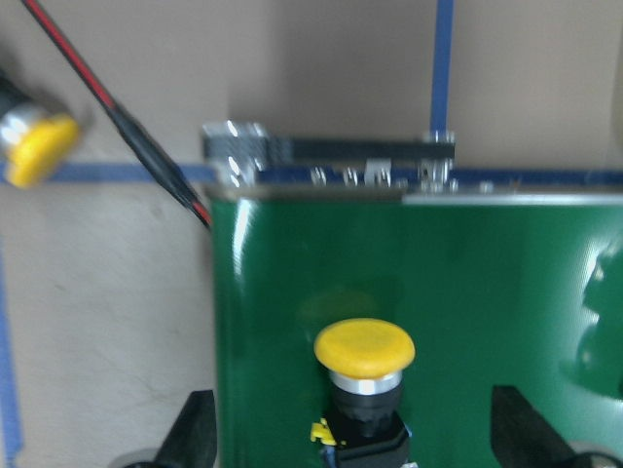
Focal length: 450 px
Give the along-axis distance from the fingertip plane to the yellow button near (360, 348). Use centimeters. Just the number.
5.9

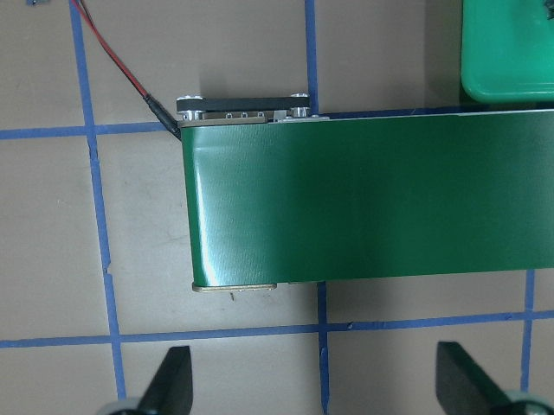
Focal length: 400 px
Give the along-axis distance from the fingertip plane to the green tray near (506, 34). Use centimeters. Just the number.
27.8

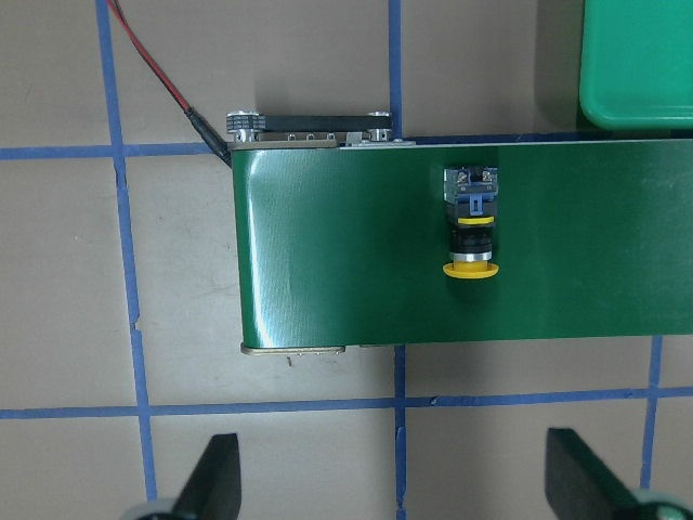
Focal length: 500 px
Give the along-axis distance from the fingertip plane to the green tray near (636, 80). Use centimeters. Just the number.
28.3

